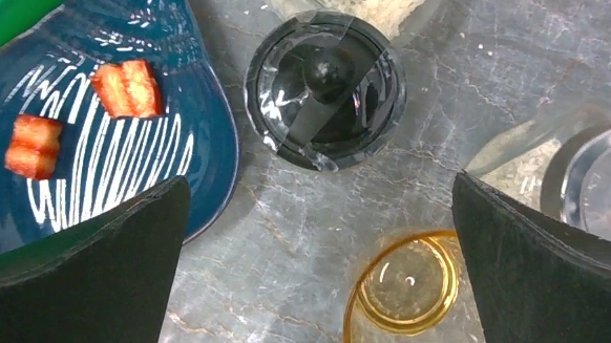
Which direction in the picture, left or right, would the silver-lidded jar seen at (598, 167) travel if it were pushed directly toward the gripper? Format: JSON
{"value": "left"}
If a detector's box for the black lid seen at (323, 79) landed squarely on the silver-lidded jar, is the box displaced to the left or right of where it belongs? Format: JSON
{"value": "right"}
